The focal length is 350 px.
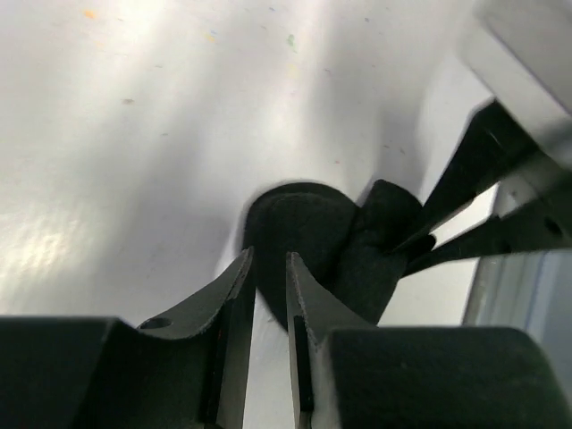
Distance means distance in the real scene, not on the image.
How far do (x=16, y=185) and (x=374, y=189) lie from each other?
0.195 meters

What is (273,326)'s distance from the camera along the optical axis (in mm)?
210

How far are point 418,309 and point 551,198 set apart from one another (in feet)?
0.531

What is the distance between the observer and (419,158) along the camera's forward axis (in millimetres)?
258

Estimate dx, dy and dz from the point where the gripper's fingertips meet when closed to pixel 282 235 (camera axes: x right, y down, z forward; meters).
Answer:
(0.005, -0.007, 0.055)

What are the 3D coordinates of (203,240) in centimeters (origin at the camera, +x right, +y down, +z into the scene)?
(-4.5, 1.3, 19.2)

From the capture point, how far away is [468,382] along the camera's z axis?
0.031 m

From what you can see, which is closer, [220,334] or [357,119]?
[220,334]

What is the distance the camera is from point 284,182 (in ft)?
0.696

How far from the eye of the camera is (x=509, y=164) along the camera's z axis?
137 millimetres

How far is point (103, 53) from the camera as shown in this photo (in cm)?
17.0

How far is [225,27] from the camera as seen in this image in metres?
0.196

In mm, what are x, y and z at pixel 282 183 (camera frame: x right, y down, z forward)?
(-1, -20, 212)

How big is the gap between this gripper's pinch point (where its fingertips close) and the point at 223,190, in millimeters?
64

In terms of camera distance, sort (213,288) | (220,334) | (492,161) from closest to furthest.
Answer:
(220,334) < (213,288) < (492,161)

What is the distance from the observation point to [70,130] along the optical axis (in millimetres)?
165

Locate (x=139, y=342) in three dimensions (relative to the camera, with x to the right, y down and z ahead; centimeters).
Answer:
(-1.6, 1.4, 3.9)

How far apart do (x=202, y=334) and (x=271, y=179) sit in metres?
0.153

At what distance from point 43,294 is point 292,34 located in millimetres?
196

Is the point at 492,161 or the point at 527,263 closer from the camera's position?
the point at 492,161

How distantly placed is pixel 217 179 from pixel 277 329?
96 millimetres

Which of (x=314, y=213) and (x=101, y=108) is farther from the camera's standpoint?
(x=314, y=213)

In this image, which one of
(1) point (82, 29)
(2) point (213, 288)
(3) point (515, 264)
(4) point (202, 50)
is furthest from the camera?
(3) point (515, 264)

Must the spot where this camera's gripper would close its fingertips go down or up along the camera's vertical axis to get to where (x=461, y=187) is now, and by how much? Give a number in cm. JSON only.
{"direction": "up", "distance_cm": 3.1}

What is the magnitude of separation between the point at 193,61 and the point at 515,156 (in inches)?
6.32

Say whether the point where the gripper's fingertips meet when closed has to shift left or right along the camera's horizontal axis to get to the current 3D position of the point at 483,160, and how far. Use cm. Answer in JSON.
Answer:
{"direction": "right", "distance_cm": 8.4}

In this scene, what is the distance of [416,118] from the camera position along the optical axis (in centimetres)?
25.7
